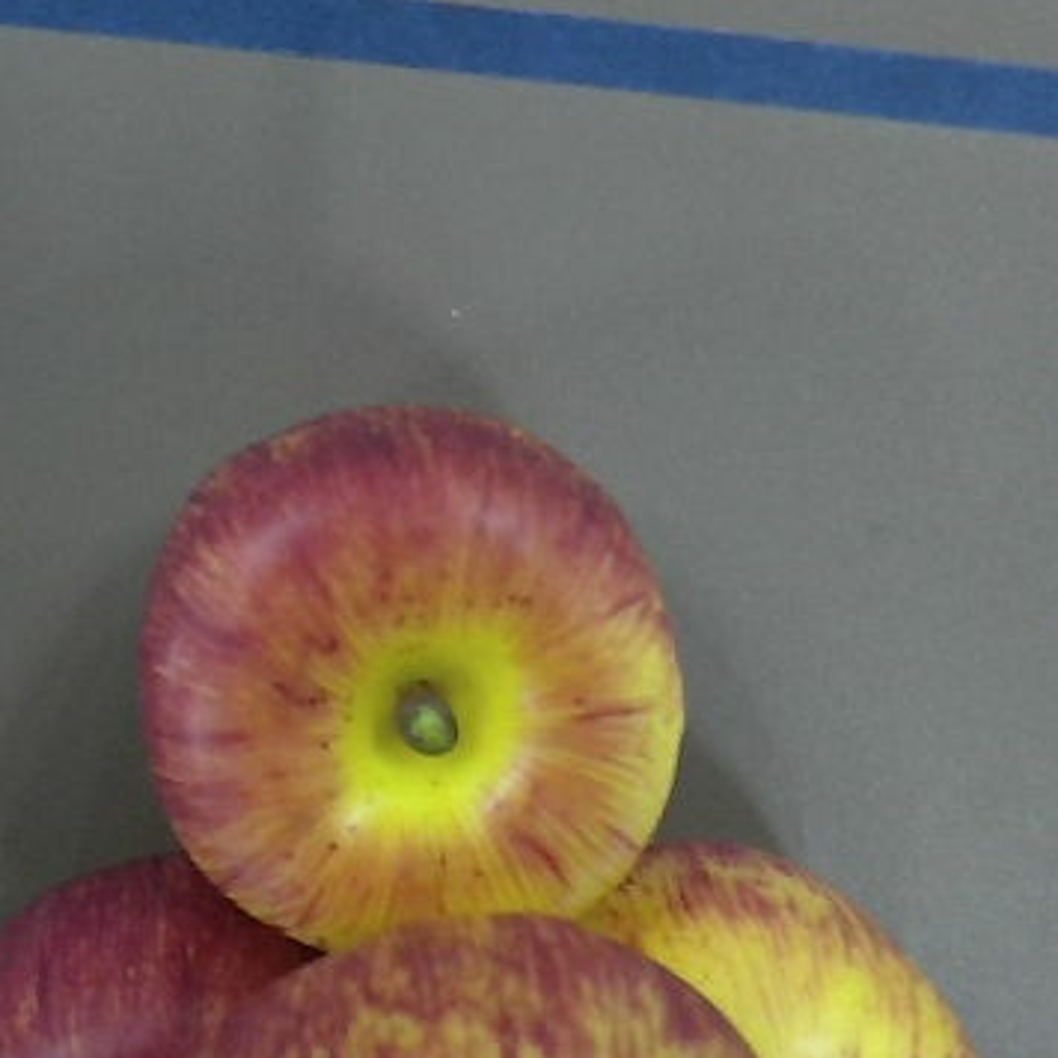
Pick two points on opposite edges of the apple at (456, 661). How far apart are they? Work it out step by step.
Real size ≈ 6.2 cm
Edges: (145, 706), (668, 632)
Apparent size = √((668 − 145)² + (706 − 632)²) = 528 px
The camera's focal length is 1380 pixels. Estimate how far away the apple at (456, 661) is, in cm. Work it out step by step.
Distance from the camera = focal length × real size / apparent size = 1380 × 6.2 / 528 = 16.2 cm
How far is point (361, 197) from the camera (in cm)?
20.9
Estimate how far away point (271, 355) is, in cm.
21.3
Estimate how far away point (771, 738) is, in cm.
22.2
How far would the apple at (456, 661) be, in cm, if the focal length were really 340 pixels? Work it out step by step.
Distance from the camera = focal length × real size / apparent size = 340 × 6.2 / 528 = 4.0 cm
